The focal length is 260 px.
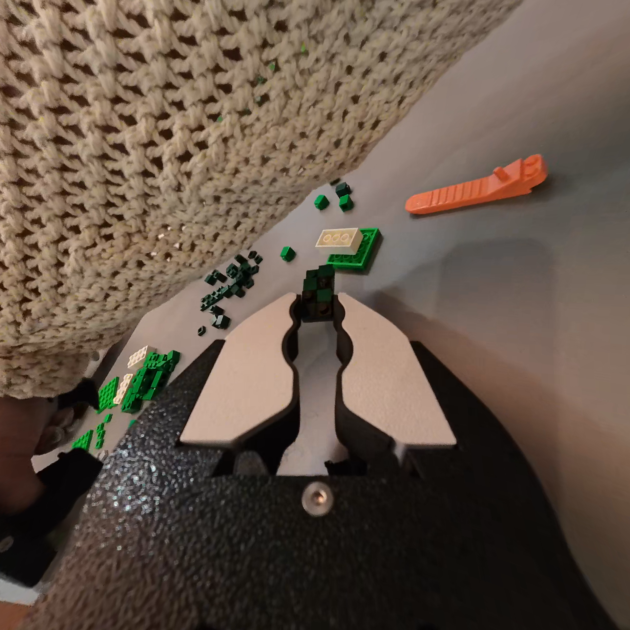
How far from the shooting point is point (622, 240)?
0.371 ft

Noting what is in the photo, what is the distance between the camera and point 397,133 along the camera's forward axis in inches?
9.28

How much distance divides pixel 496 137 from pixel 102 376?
488 millimetres

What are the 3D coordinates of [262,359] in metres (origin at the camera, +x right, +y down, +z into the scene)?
(-0.017, 0.015, 0.086)

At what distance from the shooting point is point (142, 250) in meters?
0.101

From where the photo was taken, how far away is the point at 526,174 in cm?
13.8

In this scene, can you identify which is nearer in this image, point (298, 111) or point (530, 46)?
point (298, 111)

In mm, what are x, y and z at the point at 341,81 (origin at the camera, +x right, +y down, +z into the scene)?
(8, -74, 84)

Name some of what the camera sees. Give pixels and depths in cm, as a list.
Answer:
- green plate [361, 259]: 18.5 cm
- counter [511, 324]: 12.2 cm
- orange brick separator [477, 191]: 15.6 cm
- white brick [337, 238]: 19.0 cm

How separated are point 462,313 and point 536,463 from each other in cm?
6.8

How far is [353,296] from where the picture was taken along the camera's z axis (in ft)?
0.593

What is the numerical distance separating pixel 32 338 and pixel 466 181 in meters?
0.247

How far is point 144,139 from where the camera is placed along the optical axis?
0.254 ft

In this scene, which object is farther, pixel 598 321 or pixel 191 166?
pixel 598 321

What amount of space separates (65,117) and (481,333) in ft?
0.556

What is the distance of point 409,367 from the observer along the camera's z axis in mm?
84

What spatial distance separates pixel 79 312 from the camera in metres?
0.111

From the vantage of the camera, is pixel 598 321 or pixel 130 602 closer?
pixel 130 602
